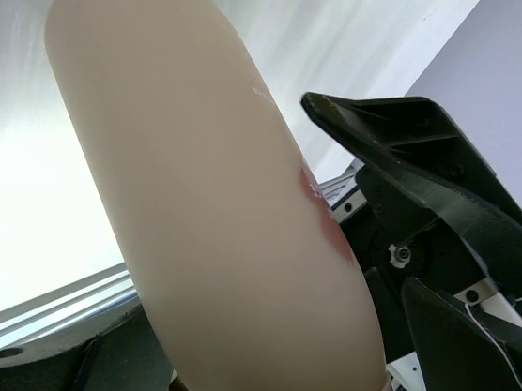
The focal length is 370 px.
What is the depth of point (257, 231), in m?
0.091
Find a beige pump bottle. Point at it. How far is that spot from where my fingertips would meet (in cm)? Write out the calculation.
Where the fingertips would meet: at (297, 275), depth ~ 14.9 cm
Beige pump bottle: at (247, 276), depth ~ 8.8 cm
Forward = object depth - fingertip depth = 8.8 - 14.9 = -6.1 cm
Right of the fingertips ~ -1.1 cm
Down from the fingertips ~ -0.8 cm
Straight-line distance = sqrt(forward**2 + right**2 + down**2) = sqrt((-6.1)**2 + (-1.1)**2 + (-0.8)**2) = 6.2 cm
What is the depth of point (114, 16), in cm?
10.3
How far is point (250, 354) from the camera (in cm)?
8.7
